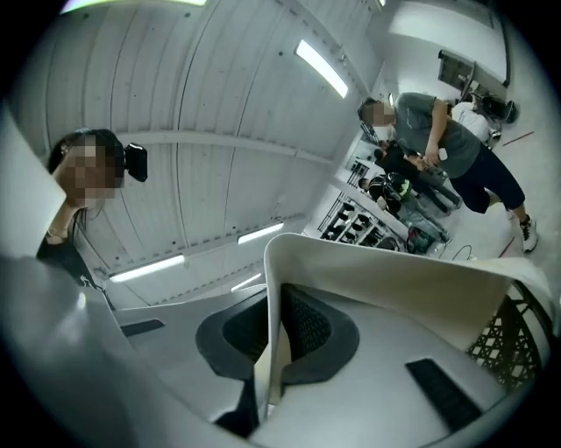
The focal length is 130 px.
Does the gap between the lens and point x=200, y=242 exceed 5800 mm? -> no
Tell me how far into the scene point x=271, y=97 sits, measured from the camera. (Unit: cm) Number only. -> 149.0
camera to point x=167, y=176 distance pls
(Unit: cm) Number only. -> 131.9
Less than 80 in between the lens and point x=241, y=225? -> no
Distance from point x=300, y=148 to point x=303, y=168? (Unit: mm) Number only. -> 543
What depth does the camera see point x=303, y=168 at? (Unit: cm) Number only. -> 295.1
